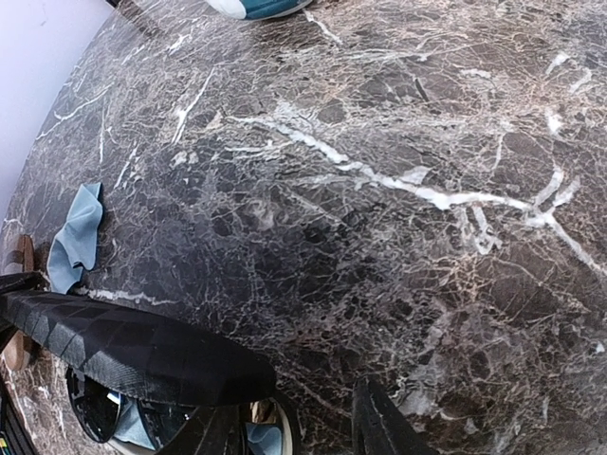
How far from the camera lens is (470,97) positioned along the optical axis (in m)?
0.134

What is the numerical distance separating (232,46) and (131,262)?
0.183 meters

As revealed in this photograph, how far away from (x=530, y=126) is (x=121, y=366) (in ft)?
0.575

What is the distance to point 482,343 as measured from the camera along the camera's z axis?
10.4 centimetres

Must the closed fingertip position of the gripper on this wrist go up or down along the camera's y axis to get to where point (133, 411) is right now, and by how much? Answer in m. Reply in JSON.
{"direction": "down", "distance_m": 0.034}

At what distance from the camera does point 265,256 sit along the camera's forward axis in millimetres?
158

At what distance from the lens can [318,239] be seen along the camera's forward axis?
0.149 meters

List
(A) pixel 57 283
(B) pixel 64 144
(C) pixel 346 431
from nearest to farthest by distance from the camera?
(C) pixel 346 431 → (A) pixel 57 283 → (B) pixel 64 144

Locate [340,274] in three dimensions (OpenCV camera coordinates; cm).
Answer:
(2.0, 2.0, 13.9)

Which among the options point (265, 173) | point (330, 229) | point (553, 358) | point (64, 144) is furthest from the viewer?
point (64, 144)

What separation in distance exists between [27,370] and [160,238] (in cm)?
26.3

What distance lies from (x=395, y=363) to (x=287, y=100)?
0.152 meters

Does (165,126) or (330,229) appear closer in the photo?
(330,229)

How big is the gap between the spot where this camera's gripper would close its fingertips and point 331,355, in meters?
0.039

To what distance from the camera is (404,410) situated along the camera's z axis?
0.109 metres

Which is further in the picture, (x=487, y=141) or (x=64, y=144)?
(x=64, y=144)

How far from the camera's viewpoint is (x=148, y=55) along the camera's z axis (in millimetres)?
306

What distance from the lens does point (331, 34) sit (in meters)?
0.187

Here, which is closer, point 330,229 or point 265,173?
point 330,229

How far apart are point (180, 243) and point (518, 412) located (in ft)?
0.629

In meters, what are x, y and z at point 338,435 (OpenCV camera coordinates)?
(0.018, 0.087, 0.116)

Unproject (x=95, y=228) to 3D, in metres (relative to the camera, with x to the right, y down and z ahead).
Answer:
(-0.166, 0.000, 0.236)

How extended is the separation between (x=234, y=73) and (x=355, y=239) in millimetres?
157

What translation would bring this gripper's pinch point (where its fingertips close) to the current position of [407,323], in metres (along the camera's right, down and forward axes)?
(0.044, -0.014, 0.027)

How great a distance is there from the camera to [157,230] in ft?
0.660

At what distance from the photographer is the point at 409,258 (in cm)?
12.8

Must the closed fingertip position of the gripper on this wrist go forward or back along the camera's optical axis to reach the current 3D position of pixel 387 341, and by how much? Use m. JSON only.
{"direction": "forward", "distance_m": 0.028}
